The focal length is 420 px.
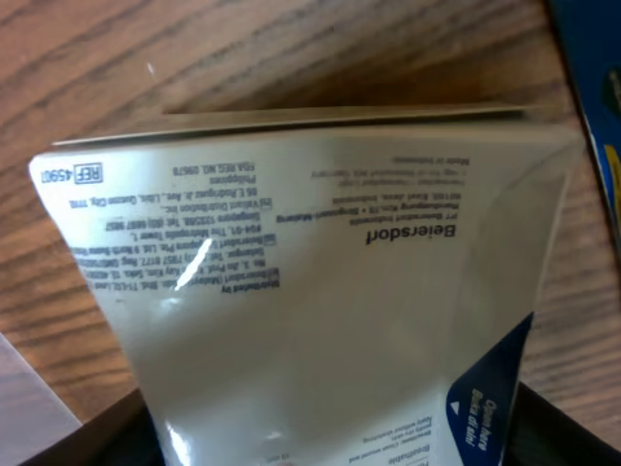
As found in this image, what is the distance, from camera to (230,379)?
0.07 metres

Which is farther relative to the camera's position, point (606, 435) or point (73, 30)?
point (606, 435)

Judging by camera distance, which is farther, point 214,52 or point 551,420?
point 214,52

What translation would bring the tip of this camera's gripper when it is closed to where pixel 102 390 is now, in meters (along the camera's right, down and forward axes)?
(-0.072, 0.017, 0.045)

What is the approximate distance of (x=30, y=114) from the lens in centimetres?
10.6

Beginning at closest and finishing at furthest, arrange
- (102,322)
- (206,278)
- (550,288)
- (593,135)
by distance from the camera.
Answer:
(206,278) < (593,135) < (550,288) < (102,322)

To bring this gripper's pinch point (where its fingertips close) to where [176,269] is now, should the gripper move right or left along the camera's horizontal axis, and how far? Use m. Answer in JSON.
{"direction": "left", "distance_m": 0.023}

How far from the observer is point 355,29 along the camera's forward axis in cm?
9.0

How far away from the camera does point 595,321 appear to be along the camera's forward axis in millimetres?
109

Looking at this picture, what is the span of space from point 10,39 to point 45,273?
0.204ft

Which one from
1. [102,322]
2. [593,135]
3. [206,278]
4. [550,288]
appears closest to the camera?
[206,278]

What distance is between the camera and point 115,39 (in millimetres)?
97

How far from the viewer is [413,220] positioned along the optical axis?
0.07 metres

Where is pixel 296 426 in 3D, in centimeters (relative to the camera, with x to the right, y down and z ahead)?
(-0.2, 3.2, 7.0)

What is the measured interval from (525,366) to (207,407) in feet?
0.30

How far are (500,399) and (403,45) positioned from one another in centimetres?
7.3

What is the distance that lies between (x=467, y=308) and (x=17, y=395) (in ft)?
0.49

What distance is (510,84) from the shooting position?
90 mm

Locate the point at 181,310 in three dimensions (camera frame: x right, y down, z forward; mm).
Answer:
(-19, 11, 63)

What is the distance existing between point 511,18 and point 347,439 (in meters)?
0.09

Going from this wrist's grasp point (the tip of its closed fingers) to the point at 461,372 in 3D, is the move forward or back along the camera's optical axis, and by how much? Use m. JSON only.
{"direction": "back", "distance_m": 0.024}

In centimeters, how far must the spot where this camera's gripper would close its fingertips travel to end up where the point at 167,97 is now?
7.7

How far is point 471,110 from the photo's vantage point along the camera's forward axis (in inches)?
3.53

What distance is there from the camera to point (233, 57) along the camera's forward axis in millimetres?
95

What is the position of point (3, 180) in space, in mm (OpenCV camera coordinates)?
(-81, -14, 114)

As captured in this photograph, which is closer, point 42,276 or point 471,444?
point 471,444
